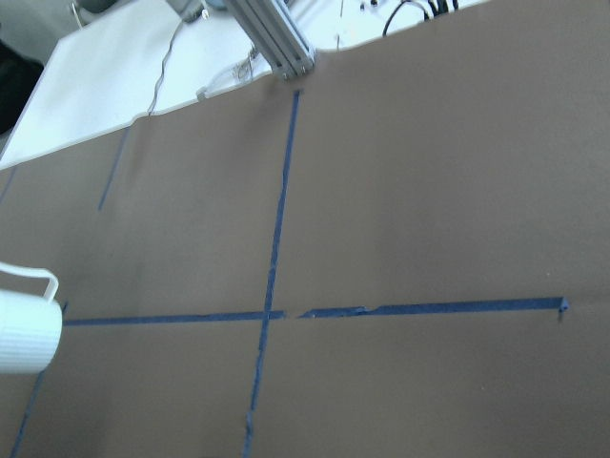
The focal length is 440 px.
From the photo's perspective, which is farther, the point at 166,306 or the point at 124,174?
the point at 124,174

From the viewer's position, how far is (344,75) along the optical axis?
0.63 meters

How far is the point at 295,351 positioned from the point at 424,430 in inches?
6.04

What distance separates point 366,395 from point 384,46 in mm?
462

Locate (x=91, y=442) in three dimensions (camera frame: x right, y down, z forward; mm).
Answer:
(-271, 272, 556)

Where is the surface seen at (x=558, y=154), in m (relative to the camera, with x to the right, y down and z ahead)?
(0.247, -0.072, 0.432)

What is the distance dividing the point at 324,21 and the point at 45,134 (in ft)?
3.07

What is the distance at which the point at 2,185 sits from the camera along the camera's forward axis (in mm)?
1045

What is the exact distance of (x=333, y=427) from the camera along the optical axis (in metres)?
0.42

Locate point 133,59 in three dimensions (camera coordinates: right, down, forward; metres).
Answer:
(-0.486, -0.474, 1.243)

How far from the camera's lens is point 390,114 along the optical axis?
558 millimetres

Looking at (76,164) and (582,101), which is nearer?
(582,101)

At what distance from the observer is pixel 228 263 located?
580mm

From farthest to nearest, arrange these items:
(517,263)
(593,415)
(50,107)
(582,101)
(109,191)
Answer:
(50,107), (109,191), (582,101), (517,263), (593,415)

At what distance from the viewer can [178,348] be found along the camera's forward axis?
0.56 m

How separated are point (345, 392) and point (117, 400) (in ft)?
1.05

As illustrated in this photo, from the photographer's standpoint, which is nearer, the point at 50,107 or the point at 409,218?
the point at 409,218

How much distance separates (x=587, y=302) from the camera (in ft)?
1.20

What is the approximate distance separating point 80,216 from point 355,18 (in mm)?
635

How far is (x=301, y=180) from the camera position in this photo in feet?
1.91

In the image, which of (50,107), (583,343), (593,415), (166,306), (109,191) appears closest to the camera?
(593,415)

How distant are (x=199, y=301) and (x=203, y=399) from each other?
4.92 inches

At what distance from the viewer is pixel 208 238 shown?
621 mm
